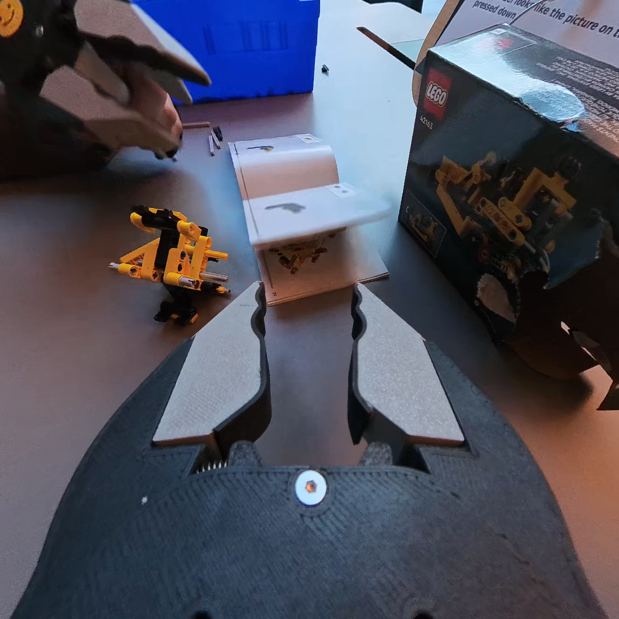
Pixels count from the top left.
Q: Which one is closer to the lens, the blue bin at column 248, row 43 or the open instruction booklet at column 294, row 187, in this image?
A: The open instruction booklet
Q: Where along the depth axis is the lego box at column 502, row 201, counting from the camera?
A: 13.5 cm
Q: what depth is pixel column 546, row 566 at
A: 4.4 cm
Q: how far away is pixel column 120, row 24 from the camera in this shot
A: 15.9 cm
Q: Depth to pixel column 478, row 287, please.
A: 17.1 cm
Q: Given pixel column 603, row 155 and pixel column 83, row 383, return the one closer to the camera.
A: Pixel column 603, row 155
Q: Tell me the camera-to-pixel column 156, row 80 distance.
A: 19.9 cm
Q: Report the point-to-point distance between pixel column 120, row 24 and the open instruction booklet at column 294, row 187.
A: 14.7 cm
